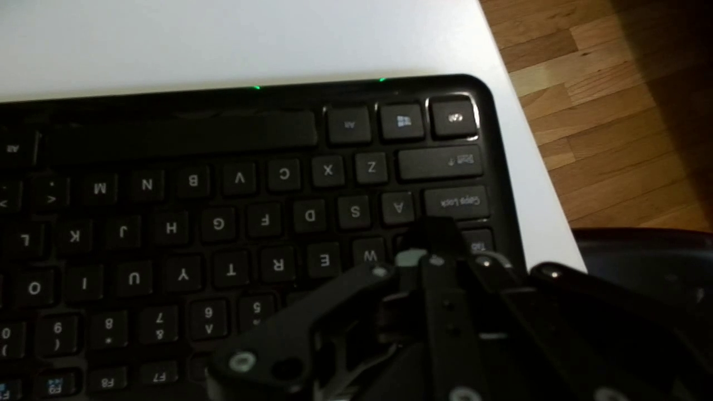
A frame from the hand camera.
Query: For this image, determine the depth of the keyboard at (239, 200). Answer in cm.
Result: ~17.4 centimetres
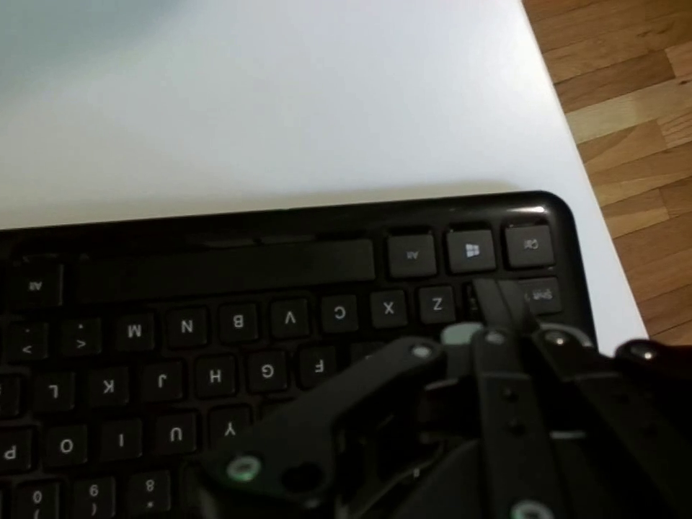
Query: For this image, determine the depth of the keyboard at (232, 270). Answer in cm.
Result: ~20.7 centimetres
